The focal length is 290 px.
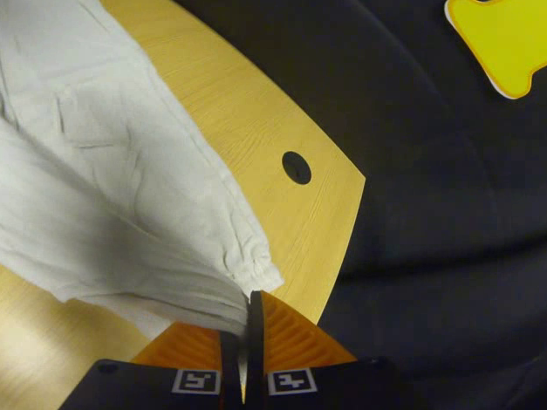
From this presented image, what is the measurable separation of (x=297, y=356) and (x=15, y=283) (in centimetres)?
20.3

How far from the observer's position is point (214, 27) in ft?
1.348

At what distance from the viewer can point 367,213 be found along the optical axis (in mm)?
554

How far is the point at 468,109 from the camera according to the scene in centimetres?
30.9

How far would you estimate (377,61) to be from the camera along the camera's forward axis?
0.334 meters

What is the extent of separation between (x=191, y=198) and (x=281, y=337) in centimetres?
19.0

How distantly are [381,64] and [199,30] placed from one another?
1.070 ft

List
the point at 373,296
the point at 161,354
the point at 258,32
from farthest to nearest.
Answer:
the point at 373,296
the point at 258,32
the point at 161,354

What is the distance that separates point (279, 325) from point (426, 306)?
461 millimetres

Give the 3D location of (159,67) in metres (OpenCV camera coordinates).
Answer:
(-0.147, -0.205, 0.304)

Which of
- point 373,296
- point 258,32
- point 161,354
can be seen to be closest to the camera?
point 161,354

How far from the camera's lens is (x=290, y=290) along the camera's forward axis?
0.307 meters

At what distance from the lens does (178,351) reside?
81mm

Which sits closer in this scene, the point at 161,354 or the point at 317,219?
the point at 161,354

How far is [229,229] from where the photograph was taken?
26.7 cm

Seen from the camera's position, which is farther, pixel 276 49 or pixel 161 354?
pixel 276 49

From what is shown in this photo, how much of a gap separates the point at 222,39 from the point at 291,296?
0.491 m

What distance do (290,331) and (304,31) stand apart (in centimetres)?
43.2

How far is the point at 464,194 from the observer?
1.342ft

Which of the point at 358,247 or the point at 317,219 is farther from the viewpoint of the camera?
the point at 358,247

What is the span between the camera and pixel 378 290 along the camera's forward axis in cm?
50.8

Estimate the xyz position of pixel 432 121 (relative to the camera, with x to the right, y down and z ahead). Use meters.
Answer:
(0.253, -0.135, 0.367)

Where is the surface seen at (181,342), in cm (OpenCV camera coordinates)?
(-3.1, 5.9, 8.8)
